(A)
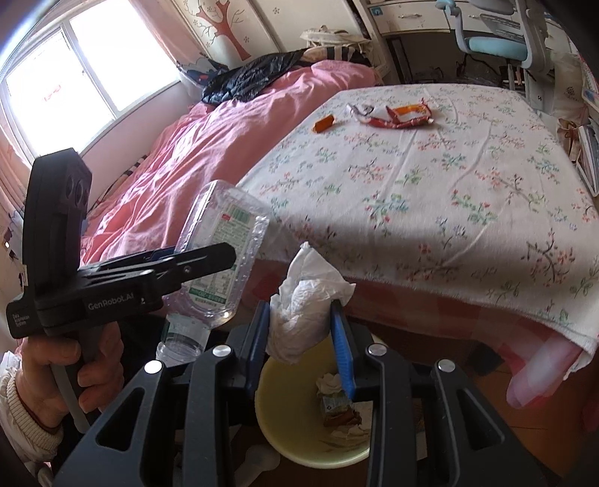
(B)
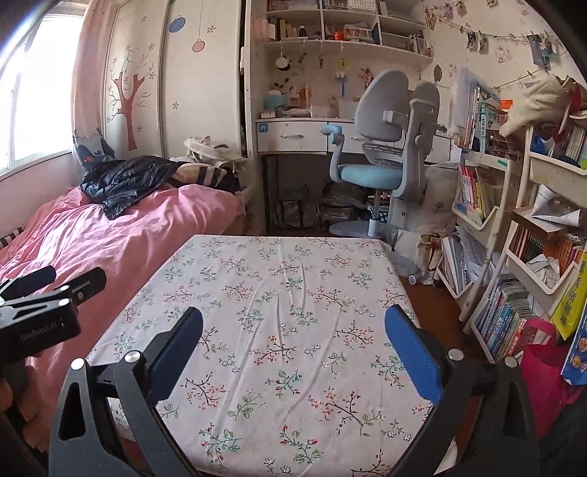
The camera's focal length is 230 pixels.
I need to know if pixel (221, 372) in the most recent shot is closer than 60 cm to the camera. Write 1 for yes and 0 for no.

1

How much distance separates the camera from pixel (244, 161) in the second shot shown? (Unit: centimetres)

117.0 cm

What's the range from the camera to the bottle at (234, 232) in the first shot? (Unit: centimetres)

15.8 cm

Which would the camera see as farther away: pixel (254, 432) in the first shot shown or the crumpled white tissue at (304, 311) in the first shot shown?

Pixel (254, 432) in the first shot shown

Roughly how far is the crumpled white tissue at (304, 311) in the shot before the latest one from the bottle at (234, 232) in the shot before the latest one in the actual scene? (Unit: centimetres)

8.0 cm

